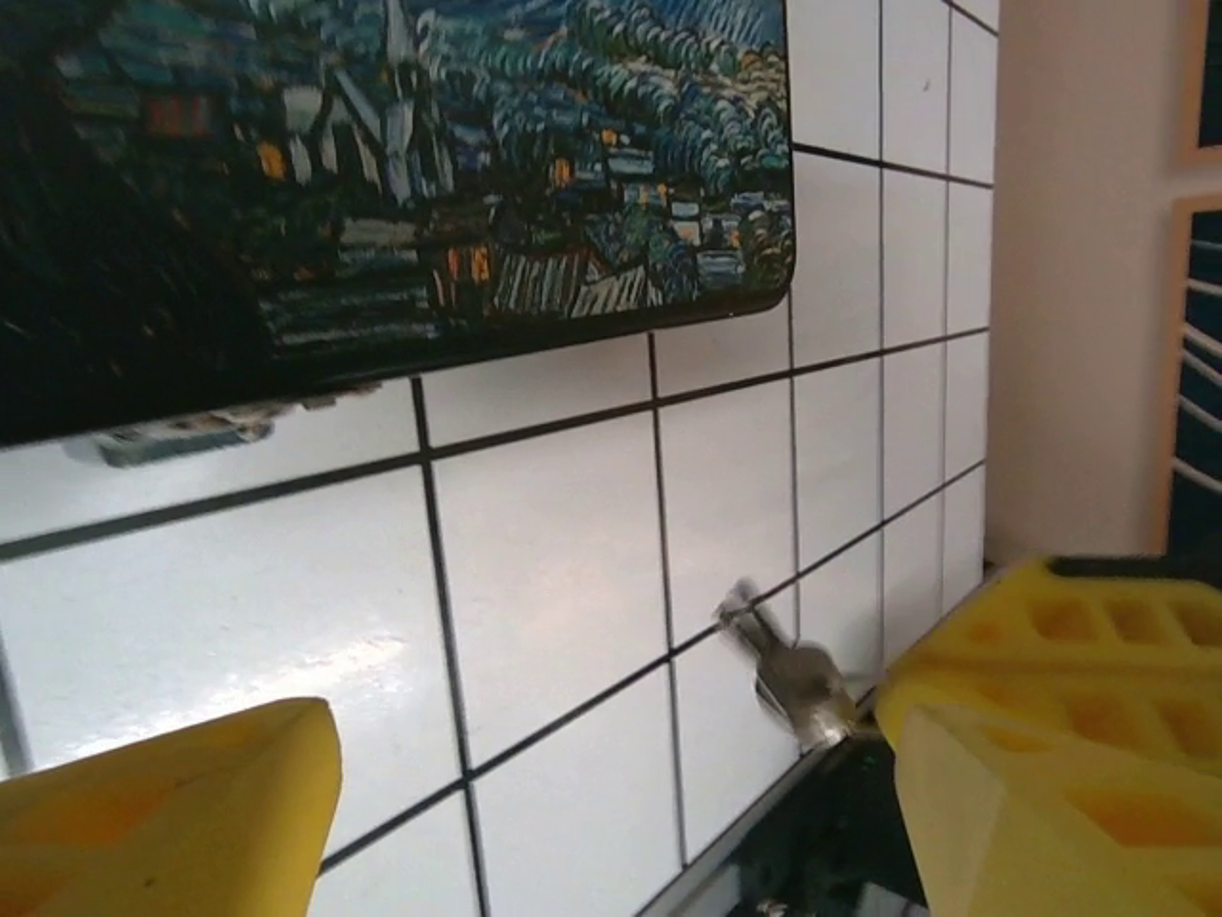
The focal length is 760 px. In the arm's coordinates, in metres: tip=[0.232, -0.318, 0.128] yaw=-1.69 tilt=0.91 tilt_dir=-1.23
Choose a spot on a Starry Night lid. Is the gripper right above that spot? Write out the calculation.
Starry Night lid: at (270, 199)
Going straight down, the gripper lands at: (224, 580)
Offset right in the image ≈ -0.026 m, ignoring height (the point only appears right of the landing spot because of the viewpoint)
Offset up in the image ≈ 0.065 m
Image right, in the arm's axes = (cos(yaw), sin(yaw)) = (cos(-1.69), sin(-1.69)) = (-0.119, -0.993)
Image up, in the arm's axes = (-sin(yaw), cos(yaw)) = (0.993, -0.119)
Move = offset right × image right + offset up × image up = -0.026 × (-0.119, -0.993) + 0.065 × (0.993, -0.119) = (0.068, 0.018) m
New position = tip + move = (0.232, -0.318) + (0.068, 0.018) = (0.300, -0.300) m
Distance to move = √(0.068² + 0.018²) = 0.070 m
Lined up (within 0.02 m)? 0.070 ≥ 0.02, so no
